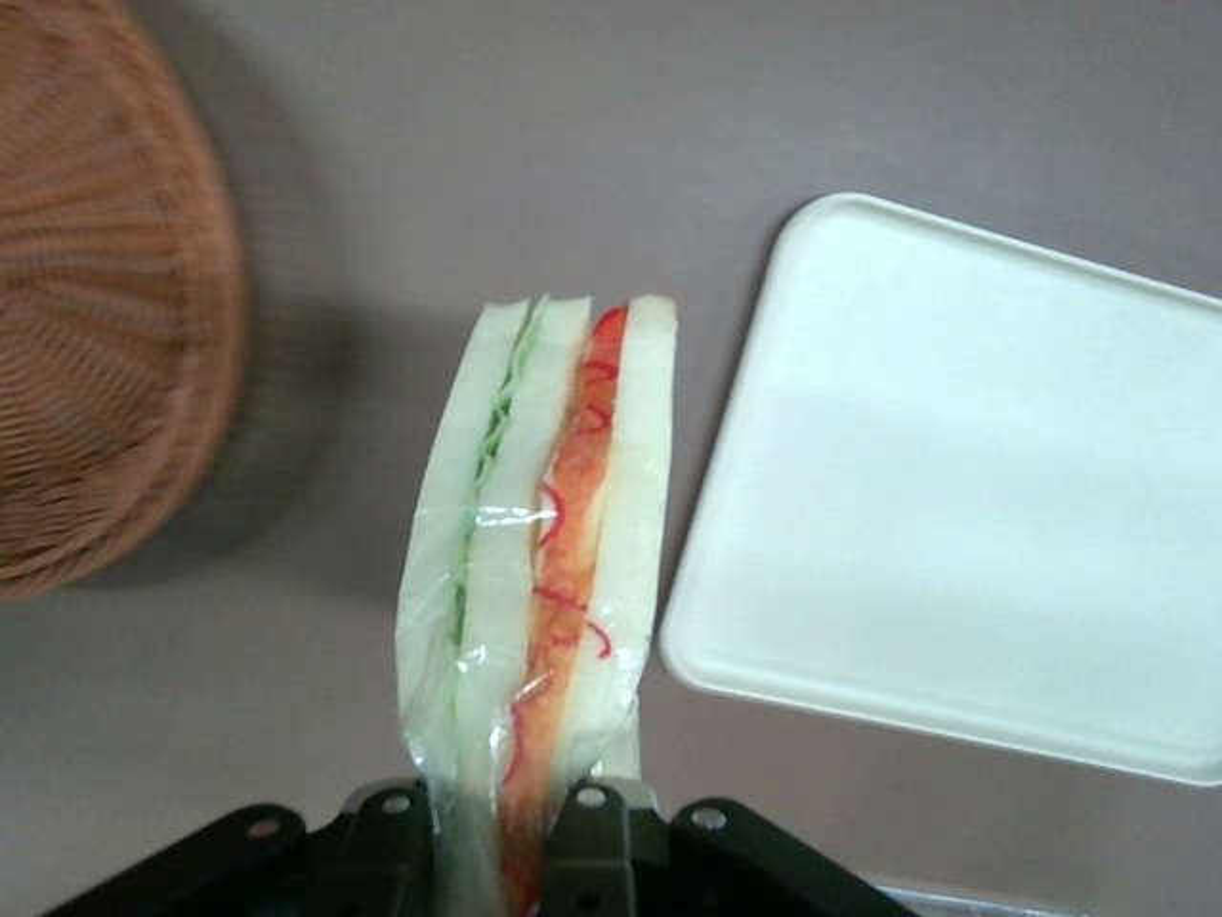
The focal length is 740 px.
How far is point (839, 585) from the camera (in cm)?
40.6
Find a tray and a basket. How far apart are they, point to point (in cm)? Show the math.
Tray: pixel (974, 518), depth ≈ 39.8 cm
Basket: pixel (98, 325), depth ≈ 33.6 cm
Offset across the image ≈ 44.0 cm
Depth offset = 39.8 - 33.6 = 6.2 cm
Total distance = √(offset across the image² + depth offset²) = √(44.0² + 6.2²) = 44.4 cm
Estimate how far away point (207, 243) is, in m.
0.290
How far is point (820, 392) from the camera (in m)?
0.375
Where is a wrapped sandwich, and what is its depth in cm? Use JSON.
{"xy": [547, 595], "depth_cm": 13.4}
